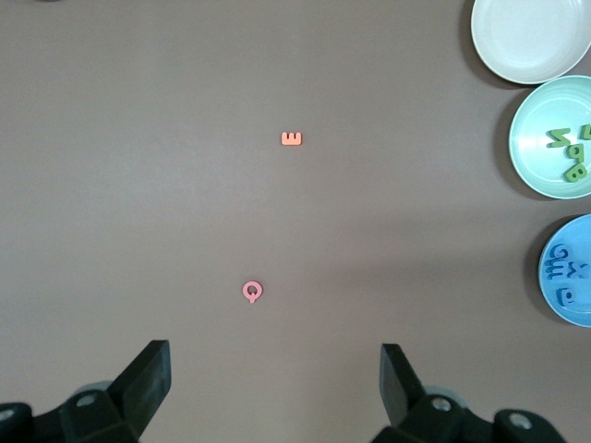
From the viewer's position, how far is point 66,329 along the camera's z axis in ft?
2.116

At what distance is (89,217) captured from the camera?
626 millimetres

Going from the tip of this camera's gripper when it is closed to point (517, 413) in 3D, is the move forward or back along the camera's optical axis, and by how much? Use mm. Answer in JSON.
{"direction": "back", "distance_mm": 67}

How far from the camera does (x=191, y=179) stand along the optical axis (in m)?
0.618

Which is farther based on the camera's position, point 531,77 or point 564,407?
point 564,407

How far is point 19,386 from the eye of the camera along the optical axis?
656 millimetres

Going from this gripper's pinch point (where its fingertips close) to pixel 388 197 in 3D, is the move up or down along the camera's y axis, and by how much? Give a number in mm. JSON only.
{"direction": "up", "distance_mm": 111}

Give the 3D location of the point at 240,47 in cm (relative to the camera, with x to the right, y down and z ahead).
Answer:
(-9.7, -29.8, 59.6)

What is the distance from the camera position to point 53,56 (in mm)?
601

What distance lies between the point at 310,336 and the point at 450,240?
29.8cm

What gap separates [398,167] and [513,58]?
25.7 cm

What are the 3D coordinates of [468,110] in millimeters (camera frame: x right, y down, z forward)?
(288, -195, 601)

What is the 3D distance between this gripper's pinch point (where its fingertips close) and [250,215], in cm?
47.1

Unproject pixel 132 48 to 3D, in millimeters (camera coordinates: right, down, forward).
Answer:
(-280, -299, 598)

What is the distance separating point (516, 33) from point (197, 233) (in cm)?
63.0

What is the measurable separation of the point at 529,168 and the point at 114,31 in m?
0.738

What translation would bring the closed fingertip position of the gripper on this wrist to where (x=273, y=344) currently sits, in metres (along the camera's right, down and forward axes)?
(-0.034, 0.153, 0.479)

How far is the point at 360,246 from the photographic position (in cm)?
62.5

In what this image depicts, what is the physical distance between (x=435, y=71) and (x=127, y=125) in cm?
52.9

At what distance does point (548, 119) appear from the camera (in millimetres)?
595

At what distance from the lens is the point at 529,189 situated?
612 mm

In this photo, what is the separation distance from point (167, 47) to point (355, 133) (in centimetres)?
34.7

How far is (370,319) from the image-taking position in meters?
0.637

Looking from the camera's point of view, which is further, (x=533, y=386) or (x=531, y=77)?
(x=533, y=386)
